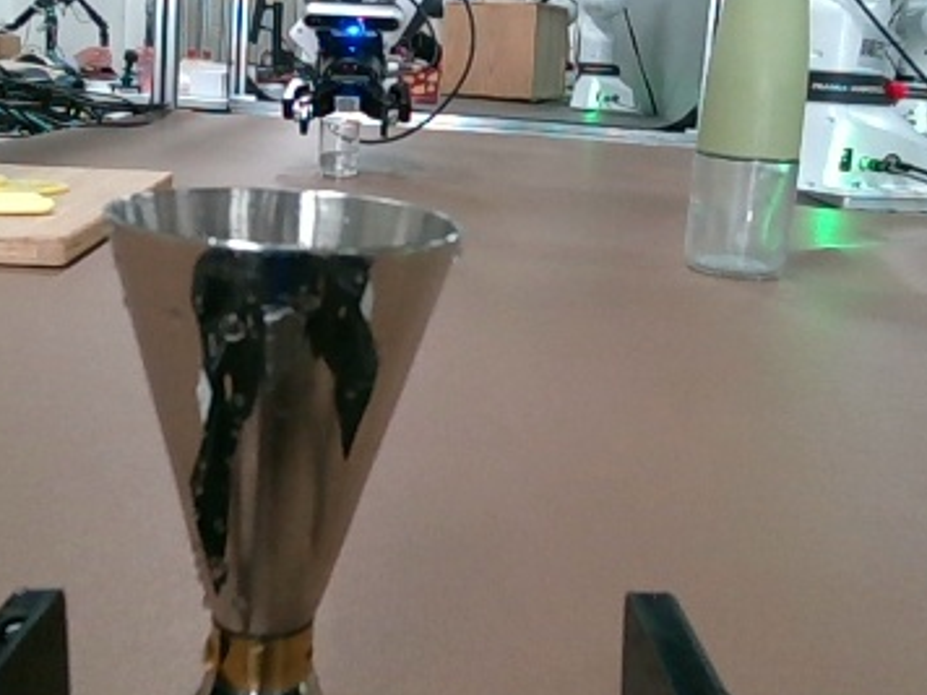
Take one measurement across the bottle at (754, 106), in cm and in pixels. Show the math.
True size ~ 6.5 cm
Endpoints: (704, 100), (802, 113)
Size in pixels = sqrt((802 - 704)**2 + (113 - 100)**2) = 99 px
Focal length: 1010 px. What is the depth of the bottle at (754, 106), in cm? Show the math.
Depth = focal length * true size / size in pixels = 1010 * 6.5 / 99 = 66.3 cm
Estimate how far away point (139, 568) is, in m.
0.266
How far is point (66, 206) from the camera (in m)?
0.706
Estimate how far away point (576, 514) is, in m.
0.315
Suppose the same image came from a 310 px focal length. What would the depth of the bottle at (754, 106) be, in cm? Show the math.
Depth = focal length * true size / size in pixels = 310 * 6.5 / 99 = 20.4 cm
